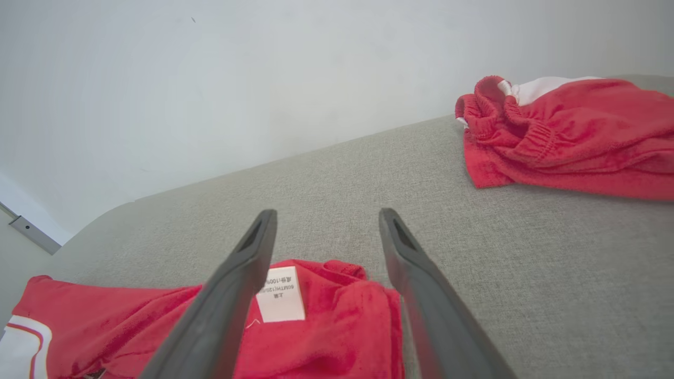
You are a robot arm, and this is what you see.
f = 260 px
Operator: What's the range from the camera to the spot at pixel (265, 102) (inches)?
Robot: 19.9 inches
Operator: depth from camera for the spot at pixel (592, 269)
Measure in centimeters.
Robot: 13.3 centimeters
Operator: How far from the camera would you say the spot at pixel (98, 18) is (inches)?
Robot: 17.8 inches
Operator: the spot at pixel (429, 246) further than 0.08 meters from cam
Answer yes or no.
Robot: Yes
